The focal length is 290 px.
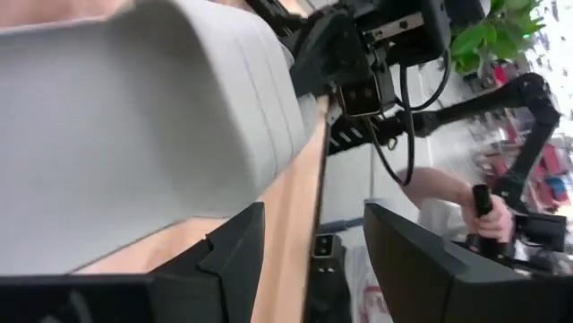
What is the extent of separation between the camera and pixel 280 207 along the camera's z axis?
1.738 feet

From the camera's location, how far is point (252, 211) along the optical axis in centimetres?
9.7

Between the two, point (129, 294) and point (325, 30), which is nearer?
point (129, 294)

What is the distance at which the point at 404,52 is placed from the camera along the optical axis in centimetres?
23.5

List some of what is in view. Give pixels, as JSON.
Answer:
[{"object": "slide", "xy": [134, 117]}]

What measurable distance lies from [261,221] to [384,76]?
22.6 centimetres

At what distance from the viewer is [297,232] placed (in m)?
0.547

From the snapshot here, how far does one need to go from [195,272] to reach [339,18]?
0.219 metres

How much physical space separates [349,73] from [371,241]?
185 mm

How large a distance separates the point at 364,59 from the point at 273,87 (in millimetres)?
109

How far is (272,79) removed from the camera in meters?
0.169

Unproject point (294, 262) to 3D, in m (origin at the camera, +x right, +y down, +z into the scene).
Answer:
(0.008, 0.174, 0.515)

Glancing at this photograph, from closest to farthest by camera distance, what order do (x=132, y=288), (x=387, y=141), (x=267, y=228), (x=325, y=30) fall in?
(x=132, y=288) < (x=325, y=30) < (x=267, y=228) < (x=387, y=141)

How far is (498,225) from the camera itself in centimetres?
58.9

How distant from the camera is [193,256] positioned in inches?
2.57

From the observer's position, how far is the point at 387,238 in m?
0.085

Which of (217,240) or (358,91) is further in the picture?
(358,91)

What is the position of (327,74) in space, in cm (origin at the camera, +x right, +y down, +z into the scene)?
(3.1, -7.3, 23.7)
